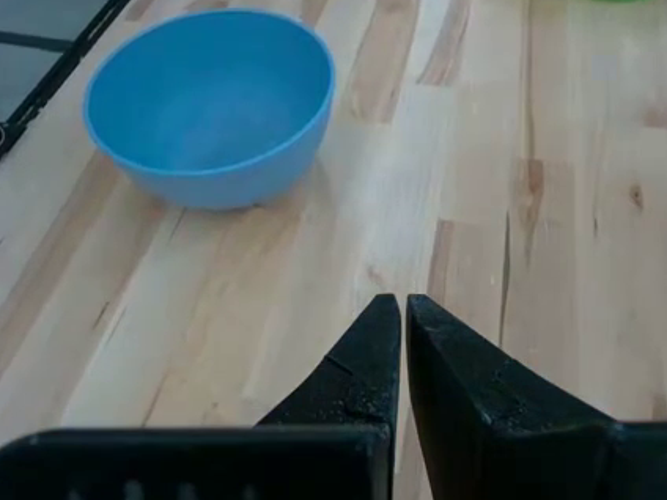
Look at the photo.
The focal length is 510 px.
The range from the camera to pixel (129, 211) is 35 cm.
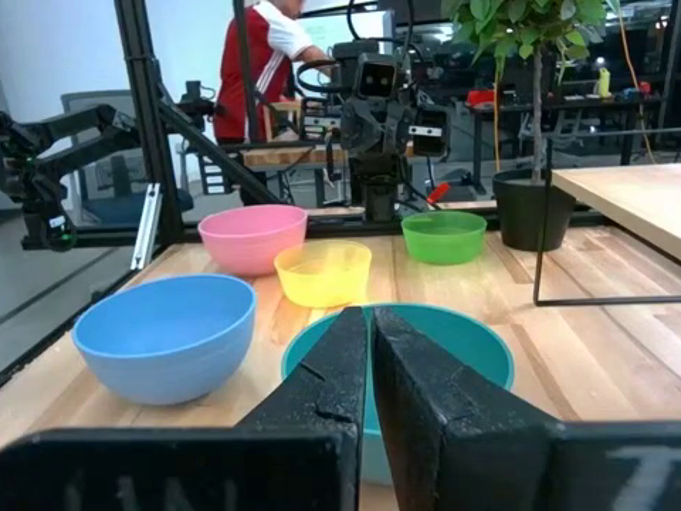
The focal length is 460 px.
The range from the camera to pixel (414, 171) is 76 cm.
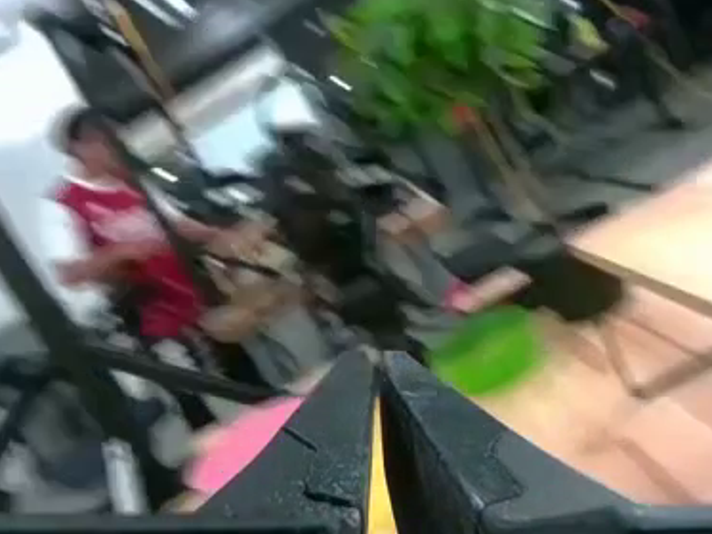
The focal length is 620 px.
The range from the camera to pixel (676, 100) is 465 cm.
